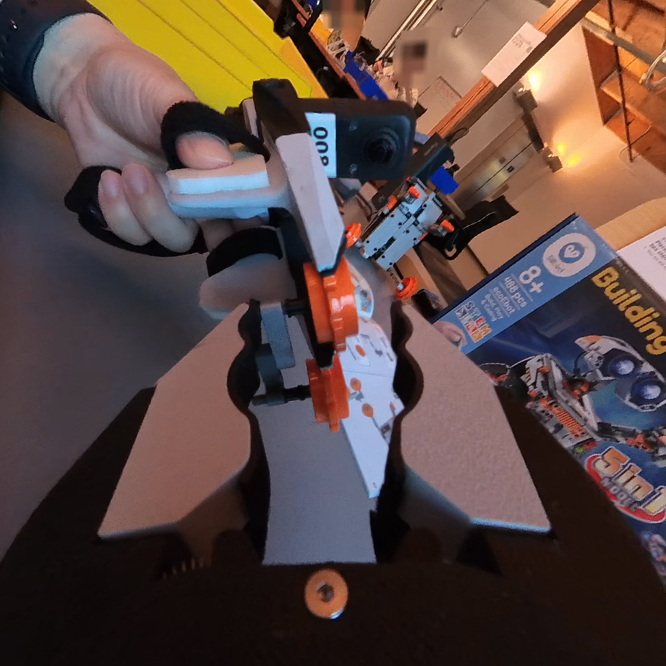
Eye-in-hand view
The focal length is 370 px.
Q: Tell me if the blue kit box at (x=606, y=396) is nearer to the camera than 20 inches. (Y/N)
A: Y
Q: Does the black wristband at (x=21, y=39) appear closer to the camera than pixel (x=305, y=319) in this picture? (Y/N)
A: N
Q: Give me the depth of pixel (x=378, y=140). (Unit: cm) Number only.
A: 22.8
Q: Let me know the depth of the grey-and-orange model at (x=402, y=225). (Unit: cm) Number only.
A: 51.5
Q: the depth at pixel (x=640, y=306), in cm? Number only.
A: 32.7
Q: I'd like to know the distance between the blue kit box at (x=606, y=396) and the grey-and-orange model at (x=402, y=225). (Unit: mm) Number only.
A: 315
